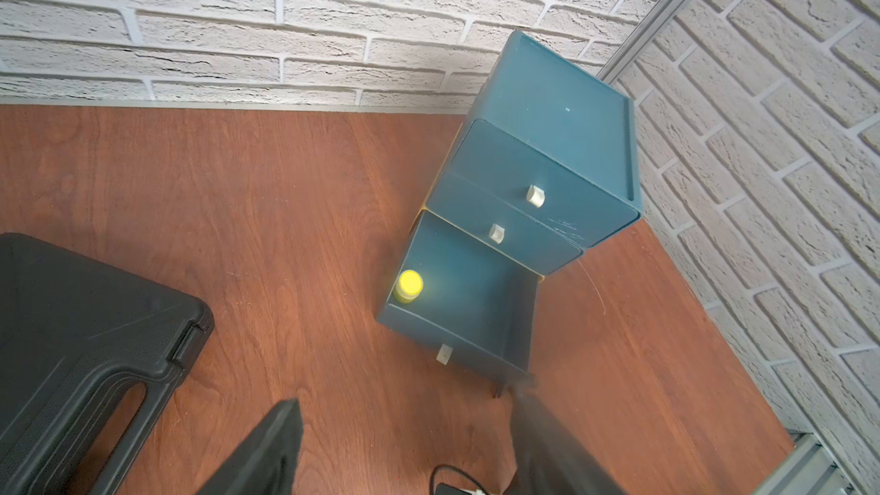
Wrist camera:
How far must you still advance to be level with the black plastic tool case at (53, 350)? I need it in meters.

0.127

Is the black plastic tool case at (53, 350) sitting left or right of the fingertips?

left

